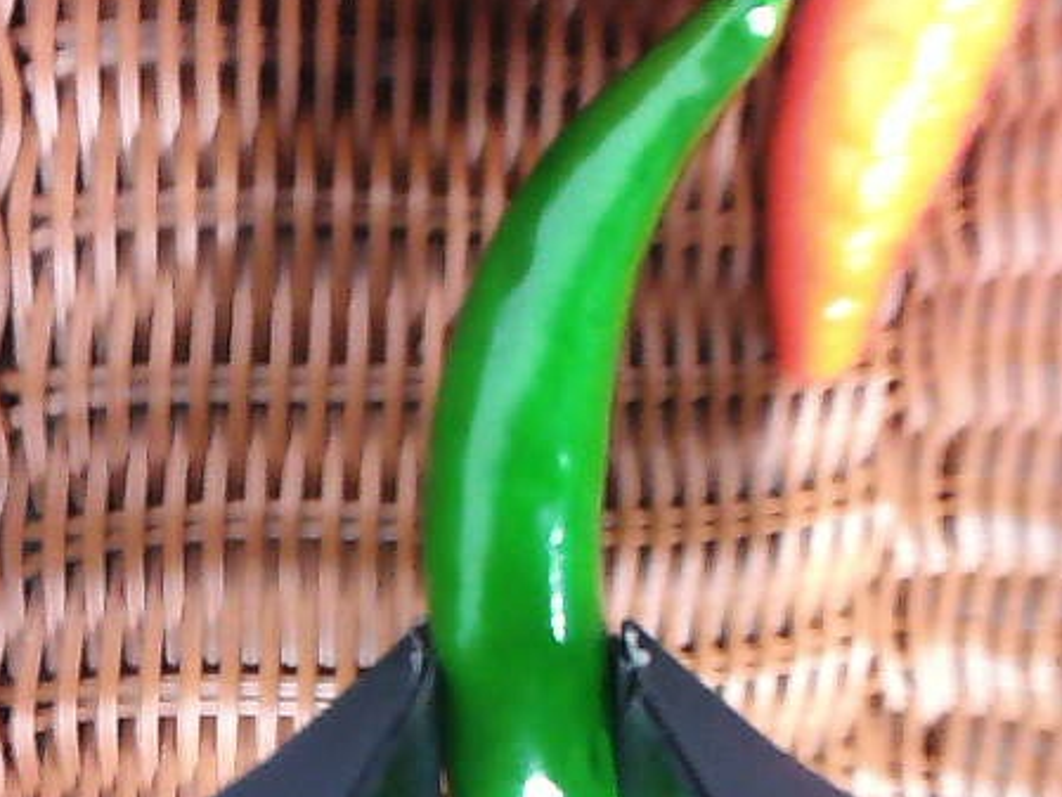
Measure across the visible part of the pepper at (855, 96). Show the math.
Real span: about 2.6 cm
Edge pixels: (786, 70), (963, 137)
Span in pixels = sqrt((963 - 786)^2 + (137 - 70)^2) = 189 px
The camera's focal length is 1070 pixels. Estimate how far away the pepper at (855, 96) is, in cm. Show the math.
Depth = focal length * real span / span in pixels = 1070 * 2.6 / 189 = 14.7 cm
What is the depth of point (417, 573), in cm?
15.8
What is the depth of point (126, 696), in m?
0.154
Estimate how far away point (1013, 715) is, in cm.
16.2
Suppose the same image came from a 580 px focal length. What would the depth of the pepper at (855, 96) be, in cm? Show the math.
Depth = focal length * real span / span in pixels = 580 * 2.6 / 189 = 8.0 cm
